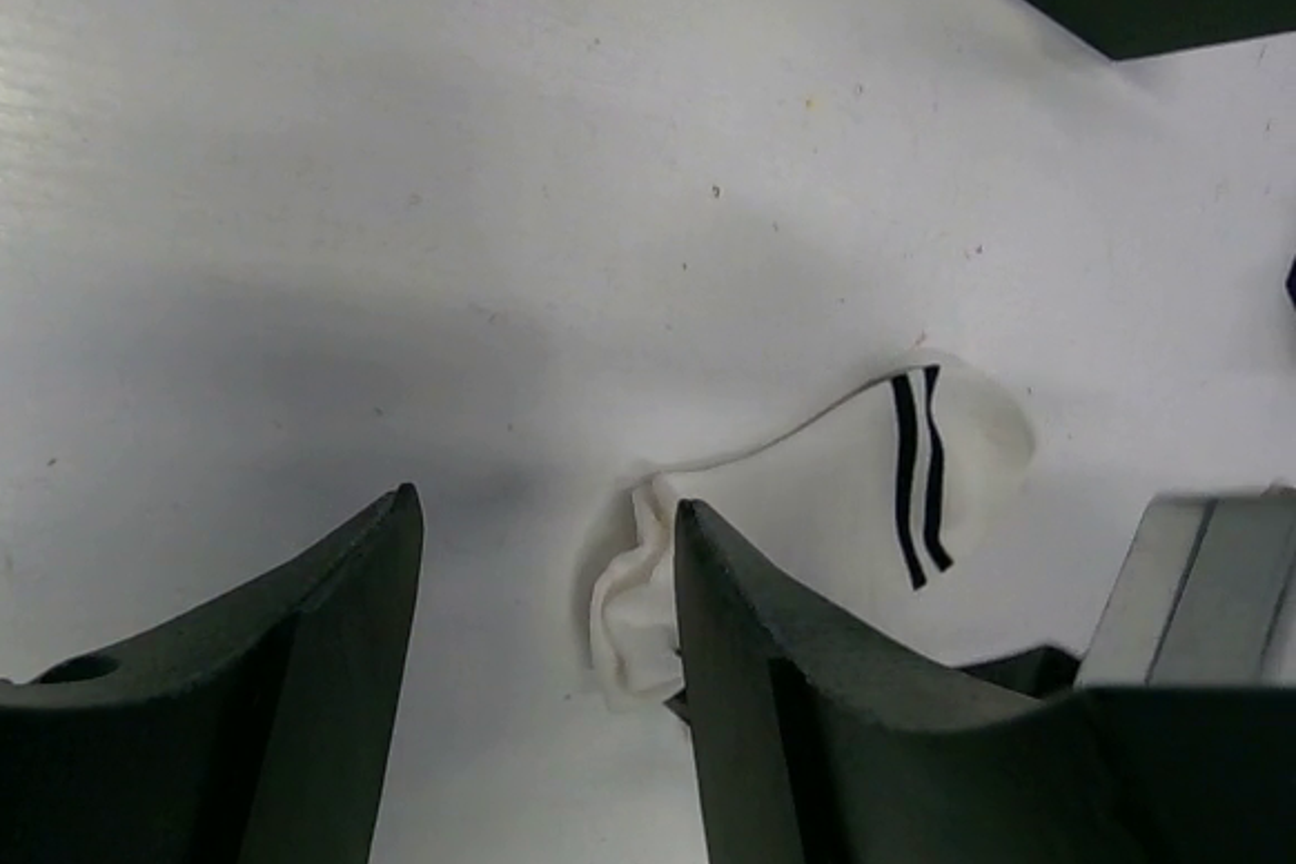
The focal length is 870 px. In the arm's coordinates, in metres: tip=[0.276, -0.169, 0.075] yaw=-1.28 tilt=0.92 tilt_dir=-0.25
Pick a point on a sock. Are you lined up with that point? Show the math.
Sock: at (867, 499)
Going straight down, the gripper lands at: (397, 452)
Error right in the image ≈ 0.167 m
Error up in the image ≈ -0.031 m
Image right, in the arm's axes = (cos(yaw), sin(yaw)) = (cos(-1.28), sin(-1.28)) = (0.287, -0.958)
Image up, in the arm's axes = (-sin(yaw), cos(yaw)) = (0.958, 0.287)
Move = error right × image right + error up × image up = 0.167 × (0.287, -0.958) + (-0.031) × (0.958, 0.287) = (0.018, -0.169) m
New position = tip + move = (0.276, -0.169) + (0.018, -0.169) = (0.294, -0.338) m
Distance to move = √(0.018² + (-0.169)²) = 0.170 m
Lined up (within 0.02 m)? 0.170 ≥ 0.02, so no
